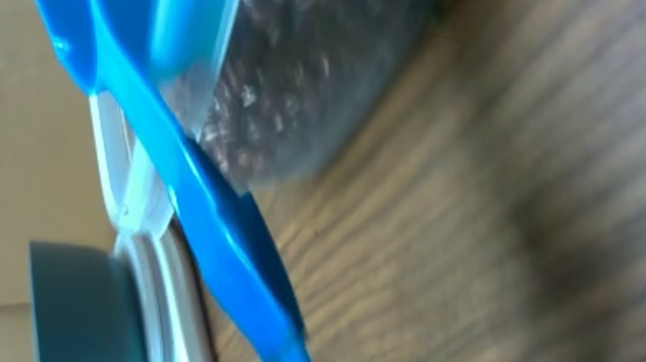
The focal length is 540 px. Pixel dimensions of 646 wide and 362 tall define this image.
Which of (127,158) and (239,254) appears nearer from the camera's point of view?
(239,254)

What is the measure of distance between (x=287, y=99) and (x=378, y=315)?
2.86 inches

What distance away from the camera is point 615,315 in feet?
0.346

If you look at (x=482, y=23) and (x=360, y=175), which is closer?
(x=482, y=23)

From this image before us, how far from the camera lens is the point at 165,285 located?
332 millimetres

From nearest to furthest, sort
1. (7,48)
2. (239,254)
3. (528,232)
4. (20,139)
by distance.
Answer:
(239,254) < (528,232) < (7,48) < (20,139)

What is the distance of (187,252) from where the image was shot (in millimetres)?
351

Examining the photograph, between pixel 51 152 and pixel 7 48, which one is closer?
pixel 7 48

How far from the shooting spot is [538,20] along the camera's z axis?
0.388 ft

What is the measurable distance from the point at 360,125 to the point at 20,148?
667 millimetres

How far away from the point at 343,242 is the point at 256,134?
0.177ft

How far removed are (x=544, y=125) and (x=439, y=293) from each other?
0.051m

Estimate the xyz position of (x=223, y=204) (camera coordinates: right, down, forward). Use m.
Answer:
(-0.016, 0.004, 0.087)

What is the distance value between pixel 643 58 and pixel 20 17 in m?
0.579

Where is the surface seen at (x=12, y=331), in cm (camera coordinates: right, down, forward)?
(-66.8, 32.3, 105.0)

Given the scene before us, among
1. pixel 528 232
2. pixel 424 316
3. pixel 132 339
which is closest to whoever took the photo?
pixel 528 232

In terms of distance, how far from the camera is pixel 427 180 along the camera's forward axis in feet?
0.483

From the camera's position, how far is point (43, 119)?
0.654 meters

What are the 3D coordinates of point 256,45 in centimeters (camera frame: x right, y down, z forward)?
(-1.5, -3.0, 12.1)

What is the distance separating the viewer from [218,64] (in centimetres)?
10.1

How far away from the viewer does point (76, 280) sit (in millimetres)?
316

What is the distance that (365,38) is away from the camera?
135 mm

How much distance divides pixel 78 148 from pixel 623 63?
72.9 centimetres
